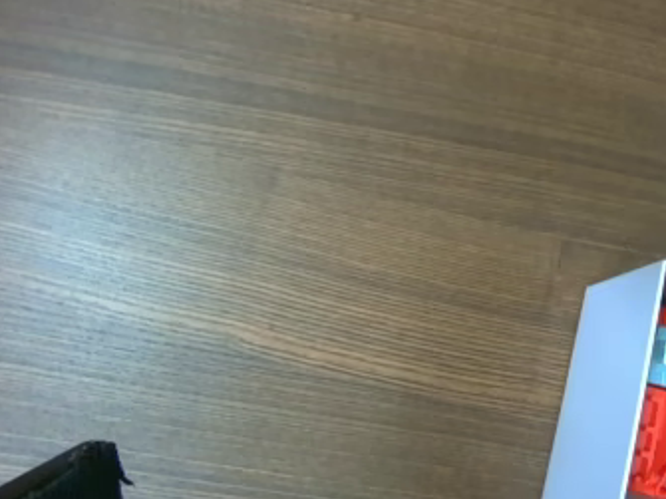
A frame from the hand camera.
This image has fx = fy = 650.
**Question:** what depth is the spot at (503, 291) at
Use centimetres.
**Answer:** About 34.7 centimetres.

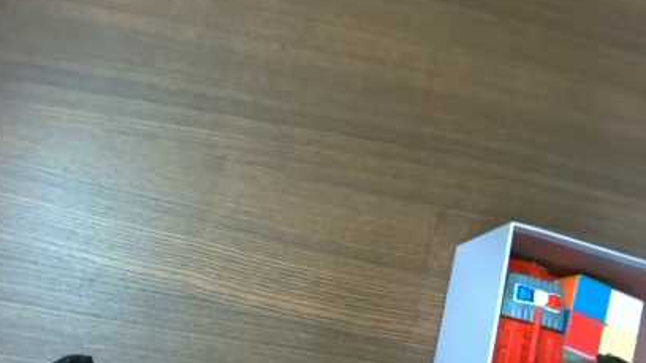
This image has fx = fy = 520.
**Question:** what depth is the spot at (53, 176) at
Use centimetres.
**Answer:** About 36.4 centimetres.

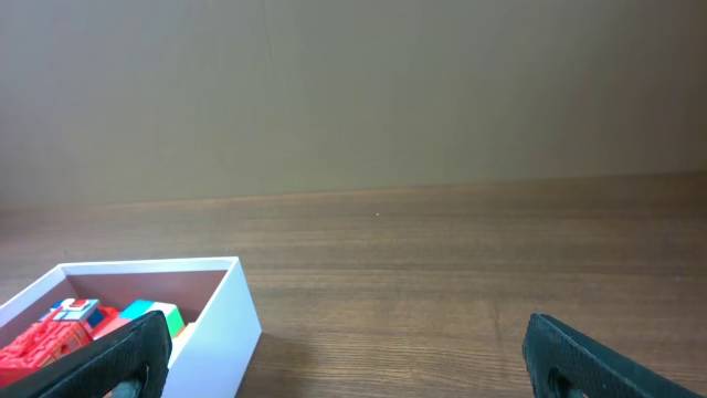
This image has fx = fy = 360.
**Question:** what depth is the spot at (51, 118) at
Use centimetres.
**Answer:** About 66.7 centimetres.

